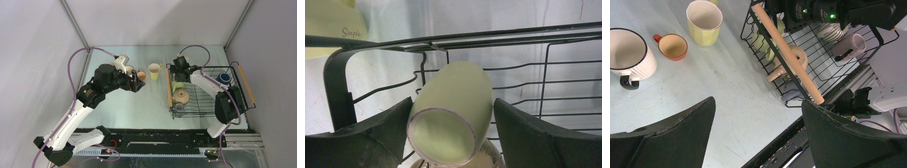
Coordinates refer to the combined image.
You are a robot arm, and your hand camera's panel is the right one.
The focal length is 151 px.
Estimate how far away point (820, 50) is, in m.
0.606
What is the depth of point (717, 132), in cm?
41.0
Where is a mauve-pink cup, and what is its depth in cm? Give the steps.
Pixel: (852, 47)
Endpoints: (843, 37), (853, 57)
Size in the image = √((853 − 843)² + (57 − 37)²) = 22 px
Real size ≈ 8.4 cm
Distance from the camera = focal length × real size / size in the image = 151 × 8.4 / 22 = 57.7 cm
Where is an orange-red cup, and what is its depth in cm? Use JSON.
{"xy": [673, 46], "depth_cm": 40.3}
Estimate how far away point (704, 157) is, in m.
0.385
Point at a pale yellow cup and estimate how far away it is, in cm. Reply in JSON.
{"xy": [704, 21], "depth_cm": 41.3}
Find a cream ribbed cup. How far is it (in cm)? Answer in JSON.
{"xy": [832, 32], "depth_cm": 55.9}
